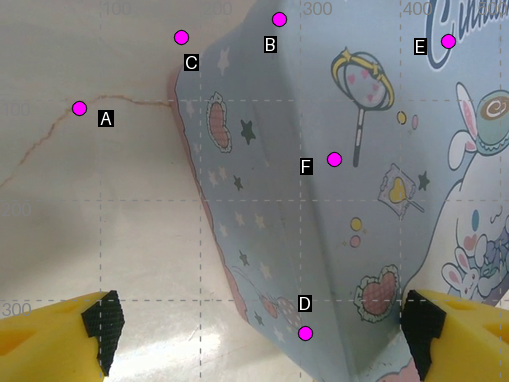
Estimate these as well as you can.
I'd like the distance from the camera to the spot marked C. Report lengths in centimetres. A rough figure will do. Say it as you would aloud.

twelve centimetres

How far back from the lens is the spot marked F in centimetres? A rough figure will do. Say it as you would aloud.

seven centimetres

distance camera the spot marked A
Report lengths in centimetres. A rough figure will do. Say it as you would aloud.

eleven centimetres

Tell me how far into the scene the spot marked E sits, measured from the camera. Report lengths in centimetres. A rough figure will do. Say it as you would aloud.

nine centimetres

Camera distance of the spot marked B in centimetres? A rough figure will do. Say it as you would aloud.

six centimetres

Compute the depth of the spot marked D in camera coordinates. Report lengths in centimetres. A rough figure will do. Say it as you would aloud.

ten centimetres

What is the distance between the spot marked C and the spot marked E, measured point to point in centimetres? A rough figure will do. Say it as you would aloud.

nine centimetres

